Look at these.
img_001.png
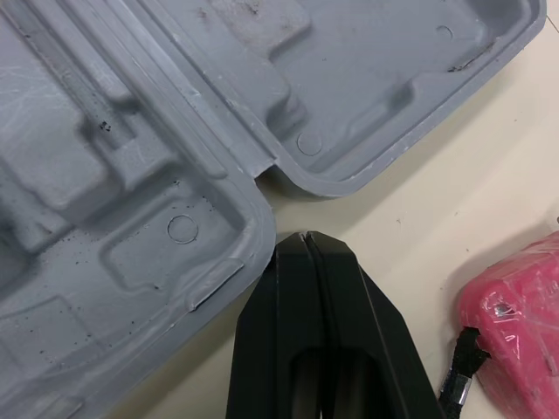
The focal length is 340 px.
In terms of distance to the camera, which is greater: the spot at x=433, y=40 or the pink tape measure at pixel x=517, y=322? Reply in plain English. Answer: Looks like the spot at x=433, y=40.
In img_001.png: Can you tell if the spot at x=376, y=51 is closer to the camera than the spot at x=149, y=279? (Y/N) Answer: N
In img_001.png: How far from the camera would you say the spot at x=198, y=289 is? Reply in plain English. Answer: It's roughly 3.0 inches from the lens.
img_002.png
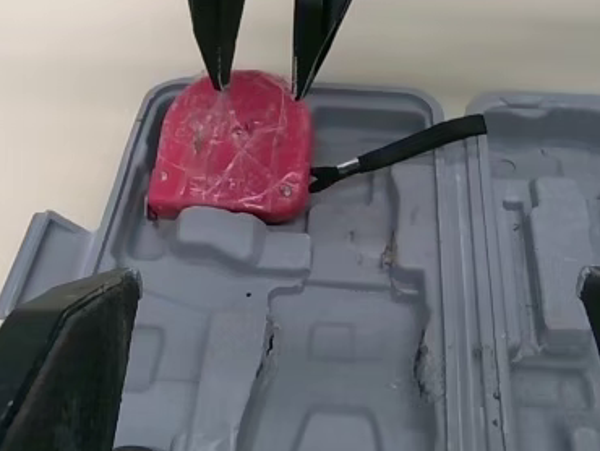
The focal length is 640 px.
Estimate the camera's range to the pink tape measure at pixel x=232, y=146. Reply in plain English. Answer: Around 9.4 inches.
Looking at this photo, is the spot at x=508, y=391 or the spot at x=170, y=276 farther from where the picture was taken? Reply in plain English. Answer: Looks like the spot at x=170, y=276.
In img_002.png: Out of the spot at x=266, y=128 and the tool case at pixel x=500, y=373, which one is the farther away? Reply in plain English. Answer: The spot at x=266, y=128 is farther.
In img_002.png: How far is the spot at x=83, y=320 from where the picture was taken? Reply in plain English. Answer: 3.0 inches or so.
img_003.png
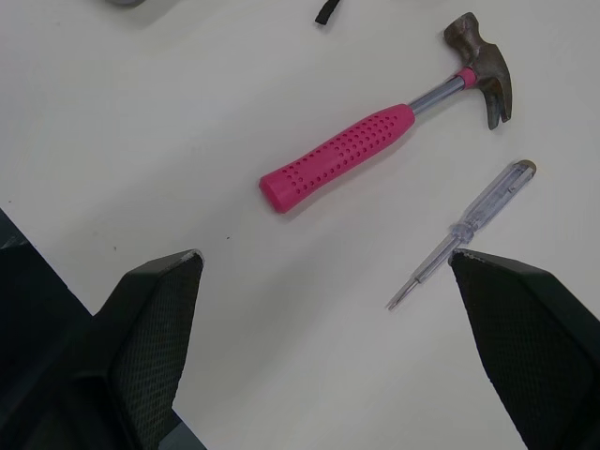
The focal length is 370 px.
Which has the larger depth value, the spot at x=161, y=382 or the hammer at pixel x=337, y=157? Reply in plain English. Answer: The hammer at pixel x=337, y=157, by depth.
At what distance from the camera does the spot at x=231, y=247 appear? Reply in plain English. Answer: Estimated at 8.1 inches.
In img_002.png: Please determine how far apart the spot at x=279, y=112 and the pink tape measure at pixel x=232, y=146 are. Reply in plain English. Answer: Straight line: 0.9 inches.
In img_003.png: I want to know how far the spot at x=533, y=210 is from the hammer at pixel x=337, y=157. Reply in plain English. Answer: 5.5 inches
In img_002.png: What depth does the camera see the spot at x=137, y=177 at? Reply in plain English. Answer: 9.7 inches.
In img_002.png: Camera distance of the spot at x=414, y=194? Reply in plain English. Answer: Approximately 9.3 inches.
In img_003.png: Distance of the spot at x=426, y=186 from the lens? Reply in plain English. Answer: The spot at x=426, y=186 sits about 9.1 inches away.
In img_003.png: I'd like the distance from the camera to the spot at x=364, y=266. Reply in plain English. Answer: Somewhere near 8.6 inches.
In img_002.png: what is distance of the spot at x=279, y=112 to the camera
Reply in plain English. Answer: That's 9.4 inches.
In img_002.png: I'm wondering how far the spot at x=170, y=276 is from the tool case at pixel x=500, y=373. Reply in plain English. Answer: About 4.5 inches.
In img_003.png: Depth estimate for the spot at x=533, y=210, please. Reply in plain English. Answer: It's about 9.5 inches away.
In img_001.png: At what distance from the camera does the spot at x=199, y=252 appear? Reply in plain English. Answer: Roughly 3.8 inches from the viewpoint.
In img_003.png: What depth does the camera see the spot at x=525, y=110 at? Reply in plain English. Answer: Maybe 9.9 inches.
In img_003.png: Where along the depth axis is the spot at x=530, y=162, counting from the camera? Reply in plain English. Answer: The camera is 9.5 inches from the spot at x=530, y=162.
